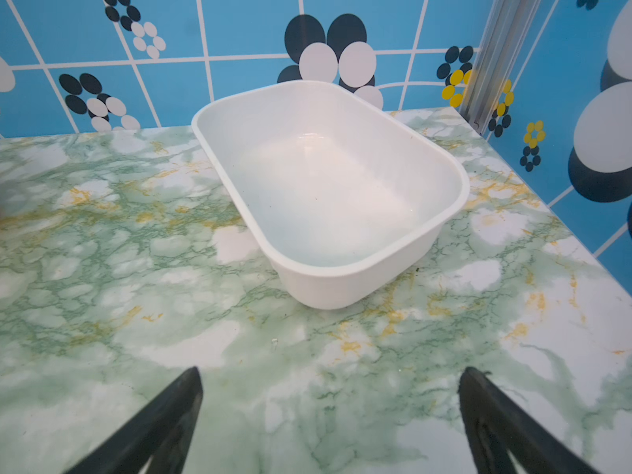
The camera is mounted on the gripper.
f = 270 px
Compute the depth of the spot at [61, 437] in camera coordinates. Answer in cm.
roughly 15.5 cm
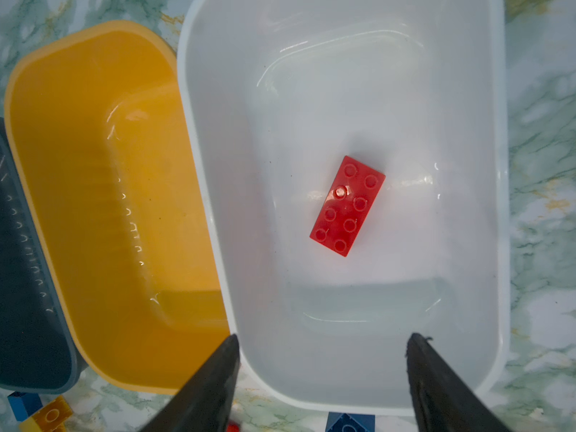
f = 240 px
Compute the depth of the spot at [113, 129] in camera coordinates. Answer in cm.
roughly 25.2 cm
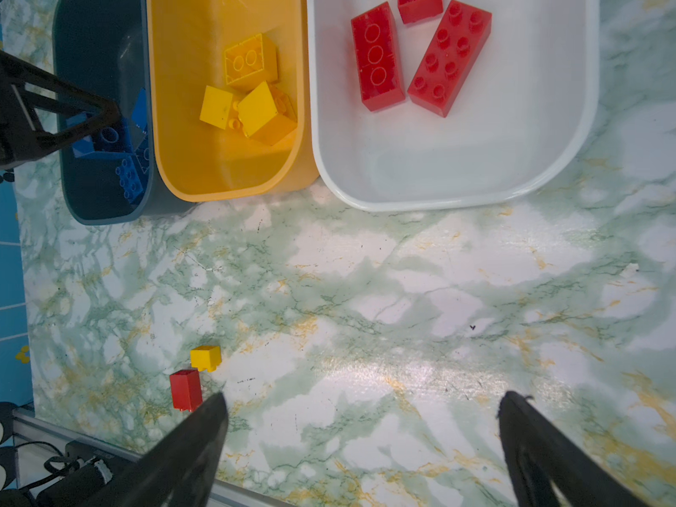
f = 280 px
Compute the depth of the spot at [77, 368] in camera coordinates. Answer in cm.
roughly 49.8 cm
